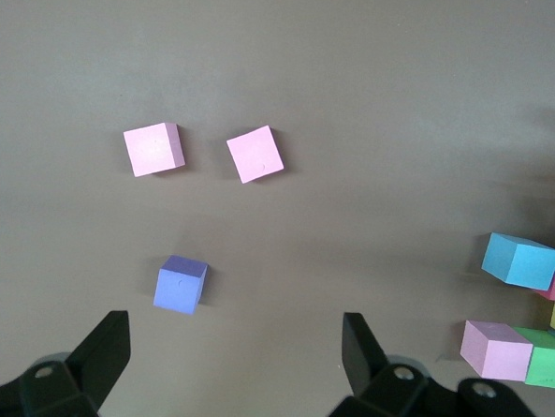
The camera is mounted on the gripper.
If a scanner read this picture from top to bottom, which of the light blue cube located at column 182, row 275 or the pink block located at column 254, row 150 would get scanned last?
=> The light blue cube
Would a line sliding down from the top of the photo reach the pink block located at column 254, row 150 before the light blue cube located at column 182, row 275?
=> Yes
